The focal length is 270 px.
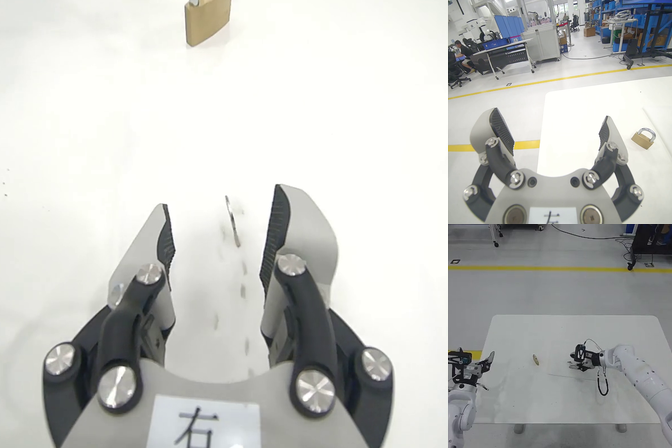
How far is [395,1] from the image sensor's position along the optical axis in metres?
0.234

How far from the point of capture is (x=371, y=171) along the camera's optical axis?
0.624 feet

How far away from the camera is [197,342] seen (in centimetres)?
15.4

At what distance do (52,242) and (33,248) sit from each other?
1.3cm

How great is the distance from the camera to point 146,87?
0.193 m

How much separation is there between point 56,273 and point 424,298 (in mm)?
230

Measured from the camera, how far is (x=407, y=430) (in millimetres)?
153

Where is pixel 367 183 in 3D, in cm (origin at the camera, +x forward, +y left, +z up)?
(18.7, -10.1, 2.9)

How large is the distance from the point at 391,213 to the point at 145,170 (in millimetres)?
168

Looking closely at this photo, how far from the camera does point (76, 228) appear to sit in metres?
0.166

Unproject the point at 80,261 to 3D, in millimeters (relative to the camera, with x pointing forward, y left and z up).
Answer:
(161, 88, -23)

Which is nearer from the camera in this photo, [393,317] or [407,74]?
[393,317]

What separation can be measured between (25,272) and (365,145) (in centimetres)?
24.8

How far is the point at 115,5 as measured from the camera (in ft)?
0.694

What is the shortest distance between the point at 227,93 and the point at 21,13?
211mm

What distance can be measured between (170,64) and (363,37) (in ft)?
0.551

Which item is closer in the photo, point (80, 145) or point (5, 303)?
point (5, 303)

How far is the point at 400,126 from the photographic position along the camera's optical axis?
0.201m

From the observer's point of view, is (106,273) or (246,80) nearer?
(106,273)

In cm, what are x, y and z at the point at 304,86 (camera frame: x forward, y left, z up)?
(20.3, -6.4, 10.8)

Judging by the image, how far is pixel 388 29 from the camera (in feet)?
0.737
